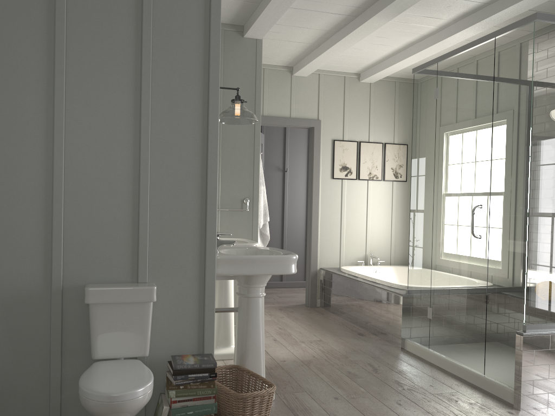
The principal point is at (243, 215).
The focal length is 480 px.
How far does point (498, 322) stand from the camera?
10.1ft

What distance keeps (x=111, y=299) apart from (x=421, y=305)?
2.63 m

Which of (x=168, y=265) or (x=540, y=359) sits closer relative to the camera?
(x=168, y=265)

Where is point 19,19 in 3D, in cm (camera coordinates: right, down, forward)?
(-104, -91, 222)

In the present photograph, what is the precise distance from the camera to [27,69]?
2.23 meters

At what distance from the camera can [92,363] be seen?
2.34 meters

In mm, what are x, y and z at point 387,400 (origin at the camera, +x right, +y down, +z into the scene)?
(883, 1138, 2944)

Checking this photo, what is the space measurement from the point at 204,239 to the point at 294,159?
183 inches

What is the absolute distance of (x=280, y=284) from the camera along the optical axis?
22.6 feet

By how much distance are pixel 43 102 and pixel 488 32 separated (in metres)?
3.91

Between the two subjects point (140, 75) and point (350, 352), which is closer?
point (140, 75)

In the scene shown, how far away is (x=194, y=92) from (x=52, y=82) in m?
0.67

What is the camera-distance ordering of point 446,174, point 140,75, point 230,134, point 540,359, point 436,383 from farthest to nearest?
point 230,134, point 446,174, point 436,383, point 540,359, point 140,75

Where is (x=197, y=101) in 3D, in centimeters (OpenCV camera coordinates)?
(-24, -58, 244)

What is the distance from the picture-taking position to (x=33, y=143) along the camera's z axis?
2.25 metres

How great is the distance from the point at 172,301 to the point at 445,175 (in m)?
2.33

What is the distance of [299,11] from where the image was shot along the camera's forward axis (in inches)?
155

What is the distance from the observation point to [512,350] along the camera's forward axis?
2.97 m

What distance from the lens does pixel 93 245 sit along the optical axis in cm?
232

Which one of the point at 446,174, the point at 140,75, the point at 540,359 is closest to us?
the point at 140,75

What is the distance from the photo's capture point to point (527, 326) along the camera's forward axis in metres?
2.87

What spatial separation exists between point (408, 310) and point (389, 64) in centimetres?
263

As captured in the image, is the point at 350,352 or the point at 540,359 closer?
the point at 540,359
